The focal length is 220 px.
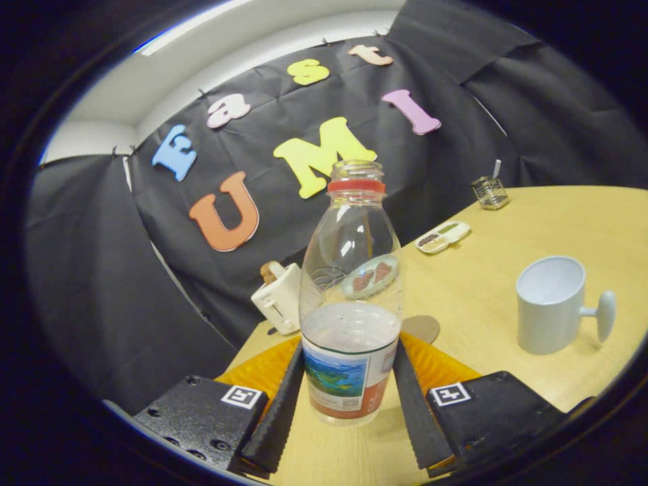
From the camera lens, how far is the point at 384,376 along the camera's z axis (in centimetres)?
10.5

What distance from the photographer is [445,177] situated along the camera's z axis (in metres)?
0.768

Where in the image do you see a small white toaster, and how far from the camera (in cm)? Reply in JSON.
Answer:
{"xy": [278, 298], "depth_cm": 55.3}

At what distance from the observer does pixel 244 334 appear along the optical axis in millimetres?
885

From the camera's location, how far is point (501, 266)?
0.334m

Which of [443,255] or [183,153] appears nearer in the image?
[443,255]

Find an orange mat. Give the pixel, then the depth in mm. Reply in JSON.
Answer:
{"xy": [441, 368], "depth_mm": 84}

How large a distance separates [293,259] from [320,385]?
720mm

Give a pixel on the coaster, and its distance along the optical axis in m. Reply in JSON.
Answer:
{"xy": [422, 328], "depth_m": 0.314}

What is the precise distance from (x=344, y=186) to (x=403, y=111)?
3.159 ft

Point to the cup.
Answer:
[551,305]

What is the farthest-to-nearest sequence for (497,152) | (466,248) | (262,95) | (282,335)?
(262,95)
(497,152)
(282,335)
(466,248)

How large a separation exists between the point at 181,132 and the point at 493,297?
1457mm

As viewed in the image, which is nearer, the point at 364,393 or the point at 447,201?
the point at 364,393

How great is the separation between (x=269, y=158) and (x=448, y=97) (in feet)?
3.045

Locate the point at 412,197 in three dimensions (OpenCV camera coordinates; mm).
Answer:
(331, -203, 781)

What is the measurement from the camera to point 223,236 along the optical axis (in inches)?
33.43

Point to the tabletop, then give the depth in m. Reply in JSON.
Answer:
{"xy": [515, 270], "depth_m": 0.295}

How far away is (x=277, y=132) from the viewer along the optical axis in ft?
2.705

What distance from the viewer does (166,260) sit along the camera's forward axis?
0.838 m

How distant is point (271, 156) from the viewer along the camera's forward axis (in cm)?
82.6

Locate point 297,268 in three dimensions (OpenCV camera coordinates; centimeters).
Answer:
(-8.2, 9.0, 66.5)

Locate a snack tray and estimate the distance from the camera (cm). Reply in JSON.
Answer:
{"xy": [443, 235], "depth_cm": 58.7}
